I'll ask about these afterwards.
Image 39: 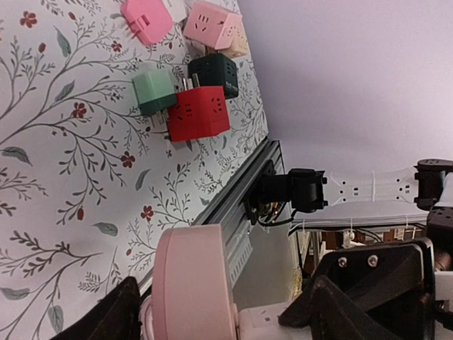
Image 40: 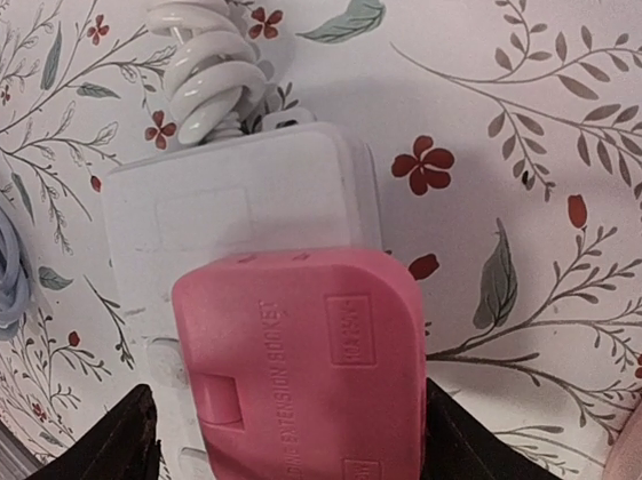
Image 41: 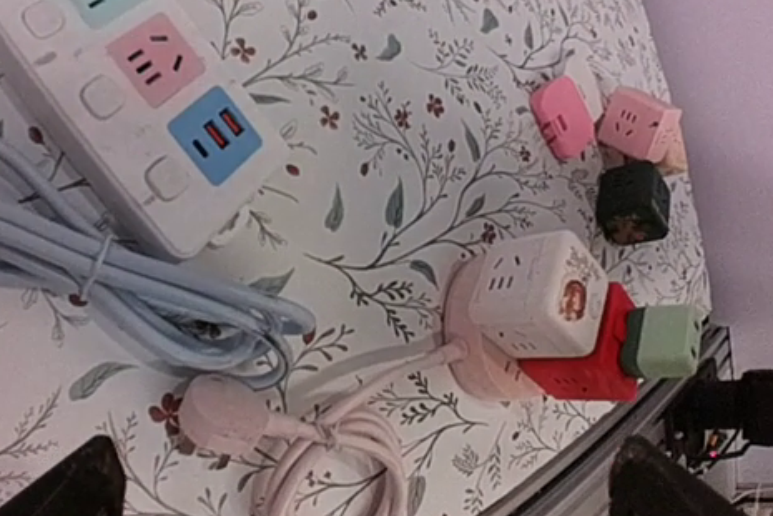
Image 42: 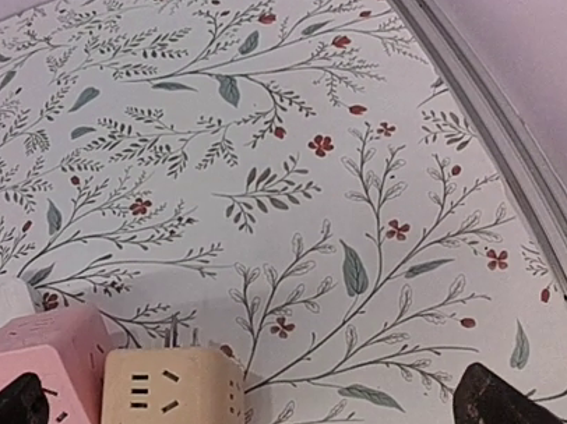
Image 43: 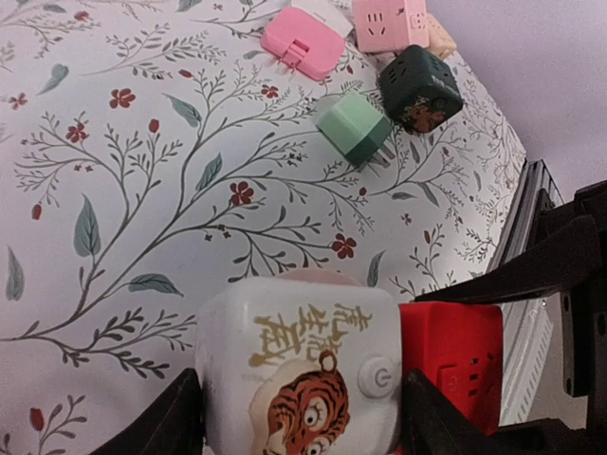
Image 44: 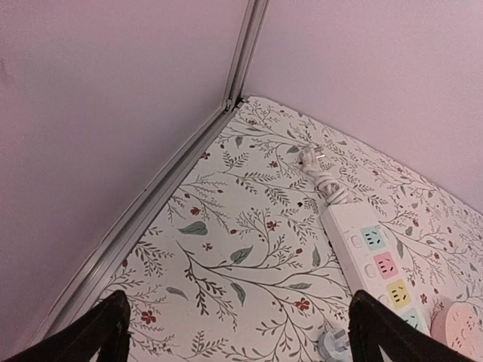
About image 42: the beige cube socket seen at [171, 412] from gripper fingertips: 10.5 cm.
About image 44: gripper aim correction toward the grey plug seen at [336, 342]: Right 9.9 cm, down 15.6 cm.
